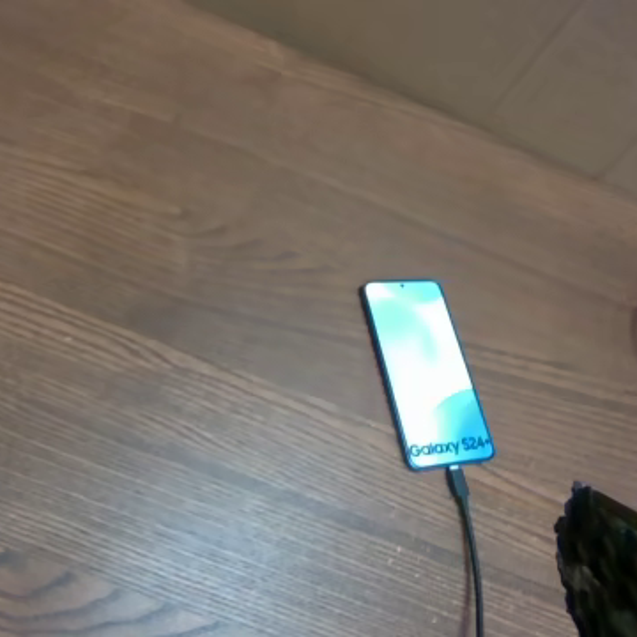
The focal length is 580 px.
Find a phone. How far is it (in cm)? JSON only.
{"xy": [436, 404], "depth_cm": 44.7}
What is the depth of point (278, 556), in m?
0.376
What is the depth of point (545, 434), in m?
0.470
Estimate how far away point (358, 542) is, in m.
0.393
